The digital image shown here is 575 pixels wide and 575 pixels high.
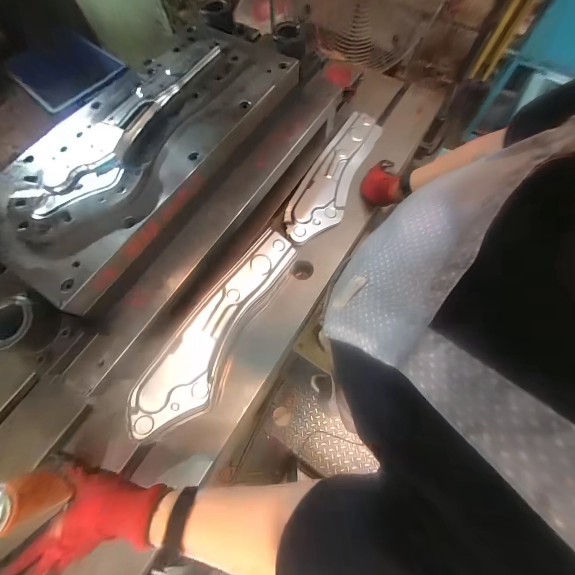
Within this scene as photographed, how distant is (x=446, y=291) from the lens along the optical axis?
19.2 centimetres

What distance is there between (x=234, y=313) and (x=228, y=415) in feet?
1.814

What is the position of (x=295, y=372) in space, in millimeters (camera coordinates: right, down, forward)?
(41, 410, 1224)

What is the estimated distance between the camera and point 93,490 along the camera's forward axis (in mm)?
318

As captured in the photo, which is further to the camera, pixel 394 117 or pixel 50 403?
pixel 394 117

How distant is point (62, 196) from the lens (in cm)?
39.3

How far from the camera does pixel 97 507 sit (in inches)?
12.17

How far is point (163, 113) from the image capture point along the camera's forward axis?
1.497 feet

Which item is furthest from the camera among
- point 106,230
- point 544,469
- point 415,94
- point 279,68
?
point 415,94

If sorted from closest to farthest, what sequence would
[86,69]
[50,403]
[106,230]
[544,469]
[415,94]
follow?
1. [544,469]
2. [106,230]
3. [50,403]
4. [415,94]
5. [86,69]

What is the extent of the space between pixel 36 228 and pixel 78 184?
9.1cm

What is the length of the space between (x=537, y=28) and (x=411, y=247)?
2150 millimetres

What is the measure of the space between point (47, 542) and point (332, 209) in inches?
28.24

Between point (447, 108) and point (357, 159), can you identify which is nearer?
point (357, 159)

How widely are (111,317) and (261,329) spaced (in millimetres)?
312

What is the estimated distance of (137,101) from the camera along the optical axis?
1.464ft

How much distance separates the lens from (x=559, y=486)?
104 millimetres

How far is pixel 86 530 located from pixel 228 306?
0.334 meters

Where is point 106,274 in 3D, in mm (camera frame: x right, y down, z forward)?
(-278, -19, 389)

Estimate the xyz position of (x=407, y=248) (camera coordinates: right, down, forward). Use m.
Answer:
(0.117, -0.038, 0.247)

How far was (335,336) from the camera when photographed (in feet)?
0.881

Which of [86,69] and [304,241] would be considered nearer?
[304,241]

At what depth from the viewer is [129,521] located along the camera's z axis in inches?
12.28
